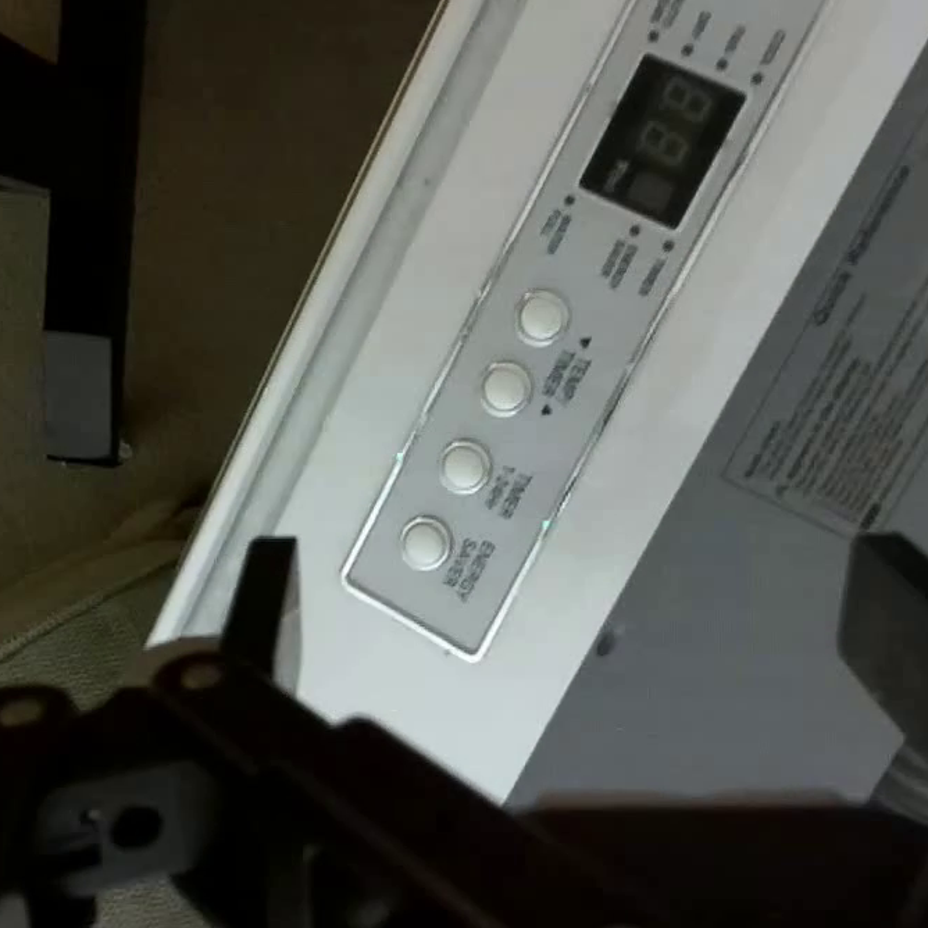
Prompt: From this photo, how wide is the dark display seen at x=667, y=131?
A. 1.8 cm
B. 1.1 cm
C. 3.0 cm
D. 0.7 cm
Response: C. 3.0 cm

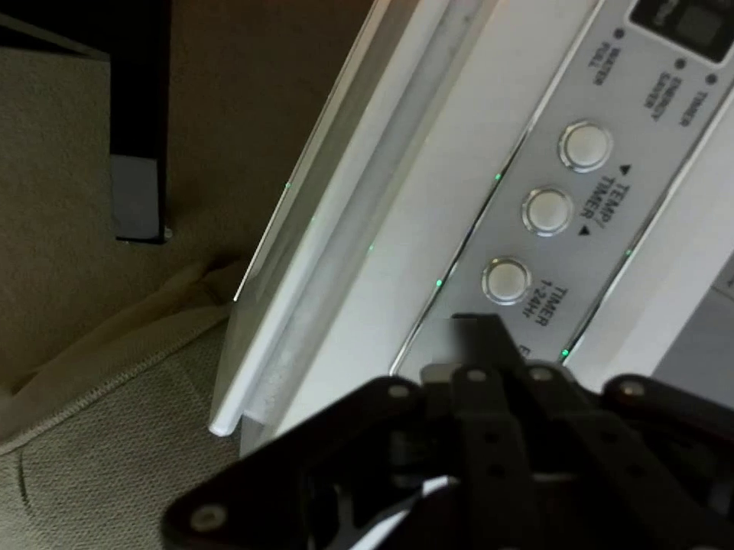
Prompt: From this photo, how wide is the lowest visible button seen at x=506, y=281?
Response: 1.5 cm

